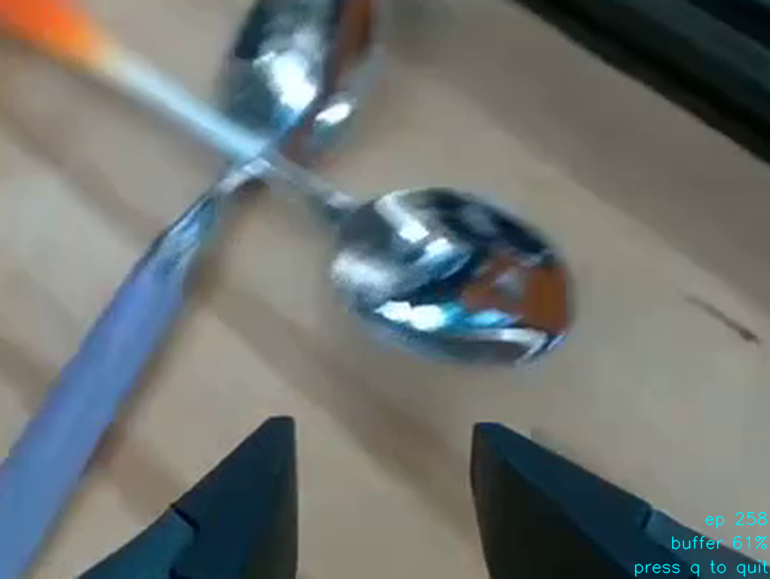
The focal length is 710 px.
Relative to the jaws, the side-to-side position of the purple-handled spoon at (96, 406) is 64 mm to the left.
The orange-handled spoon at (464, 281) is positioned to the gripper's right.
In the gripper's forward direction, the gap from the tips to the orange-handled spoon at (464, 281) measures 35 mm.
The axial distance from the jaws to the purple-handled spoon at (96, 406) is 44 mm.
